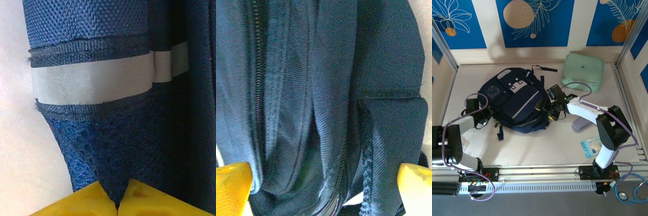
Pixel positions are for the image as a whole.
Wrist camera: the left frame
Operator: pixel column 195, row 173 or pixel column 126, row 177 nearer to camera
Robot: Pixel column 126, row 177.
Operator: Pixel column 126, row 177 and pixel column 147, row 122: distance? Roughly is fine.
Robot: 0.02 m.
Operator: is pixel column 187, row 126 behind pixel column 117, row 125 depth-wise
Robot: Yes.
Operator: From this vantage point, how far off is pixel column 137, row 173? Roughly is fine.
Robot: 0.09 m.
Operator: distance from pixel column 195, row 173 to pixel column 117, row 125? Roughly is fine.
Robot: 0.05 m.
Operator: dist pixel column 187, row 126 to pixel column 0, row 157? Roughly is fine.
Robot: 0.07 m.
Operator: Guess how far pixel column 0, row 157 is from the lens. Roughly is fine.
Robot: 0.09 m.
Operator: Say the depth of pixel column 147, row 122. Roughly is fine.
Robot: 0.09 m.
